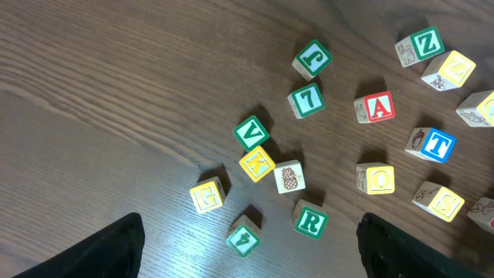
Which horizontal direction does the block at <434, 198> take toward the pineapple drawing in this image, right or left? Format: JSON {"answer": "left"}
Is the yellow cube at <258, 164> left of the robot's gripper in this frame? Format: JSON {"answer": false}
